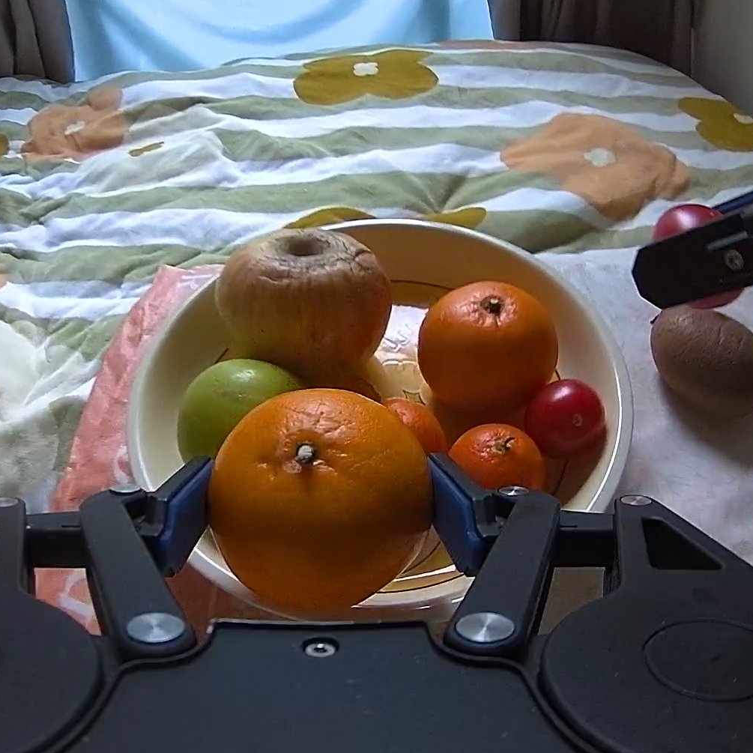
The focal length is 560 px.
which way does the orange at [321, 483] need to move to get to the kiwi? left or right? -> Right.
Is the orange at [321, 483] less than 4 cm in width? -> No.
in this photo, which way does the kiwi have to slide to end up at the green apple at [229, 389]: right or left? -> Left.
